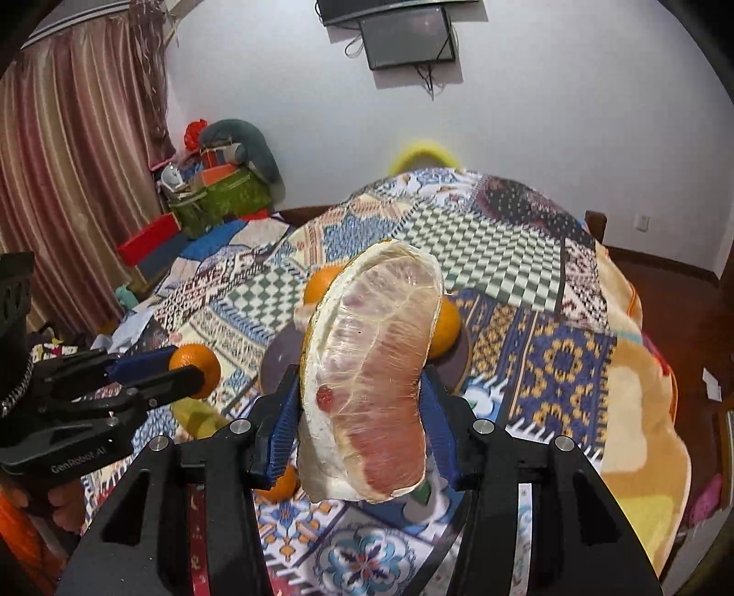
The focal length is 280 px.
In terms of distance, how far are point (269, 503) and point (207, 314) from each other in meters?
0.257

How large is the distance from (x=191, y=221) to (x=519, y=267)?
172.2cm

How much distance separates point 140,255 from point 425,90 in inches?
55.42

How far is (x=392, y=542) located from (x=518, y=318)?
22.7 centimetres

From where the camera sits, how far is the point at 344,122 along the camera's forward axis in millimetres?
1241

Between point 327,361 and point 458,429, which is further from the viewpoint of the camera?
point 327,361

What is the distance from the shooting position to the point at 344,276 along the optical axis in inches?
4.67

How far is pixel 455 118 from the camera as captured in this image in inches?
41.04

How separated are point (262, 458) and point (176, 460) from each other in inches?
1.07

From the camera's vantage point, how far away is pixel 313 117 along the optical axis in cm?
126.9

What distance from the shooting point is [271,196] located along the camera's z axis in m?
1.713

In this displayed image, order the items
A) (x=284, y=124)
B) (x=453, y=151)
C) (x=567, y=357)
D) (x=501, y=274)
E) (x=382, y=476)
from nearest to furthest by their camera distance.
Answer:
(x=382, y=476)
(x=567, y=357)
(x=501, y=274)
(x=453, y=151)
(x=284, y=124)

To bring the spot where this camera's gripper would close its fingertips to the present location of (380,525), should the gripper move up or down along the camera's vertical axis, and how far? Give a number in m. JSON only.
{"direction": "down", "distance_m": 0.103}

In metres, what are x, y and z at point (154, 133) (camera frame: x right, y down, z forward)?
(-1.415, -1.190, 1.317)

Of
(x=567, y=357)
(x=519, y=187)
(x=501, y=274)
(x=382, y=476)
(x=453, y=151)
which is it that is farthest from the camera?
(x=453, y=151)

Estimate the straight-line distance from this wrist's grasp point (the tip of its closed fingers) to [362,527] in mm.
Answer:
106

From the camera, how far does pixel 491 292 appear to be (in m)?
0.300

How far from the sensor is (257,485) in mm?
62

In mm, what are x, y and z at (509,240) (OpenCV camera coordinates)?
(227, -95, 375)

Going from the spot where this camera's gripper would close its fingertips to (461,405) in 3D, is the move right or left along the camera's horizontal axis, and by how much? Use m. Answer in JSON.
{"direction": "right", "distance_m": 0.034}

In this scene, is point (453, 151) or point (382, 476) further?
point (453, 151)

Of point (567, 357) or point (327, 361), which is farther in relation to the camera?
point (567, 357)

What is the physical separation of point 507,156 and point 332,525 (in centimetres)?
142.9

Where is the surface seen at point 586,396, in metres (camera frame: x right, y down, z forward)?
(0.200, 0.081, 0.179)

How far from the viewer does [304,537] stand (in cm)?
13.8

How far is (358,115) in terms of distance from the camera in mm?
1194

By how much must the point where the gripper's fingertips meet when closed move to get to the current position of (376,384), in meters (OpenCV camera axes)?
(0.006, -0.006, -0.026)
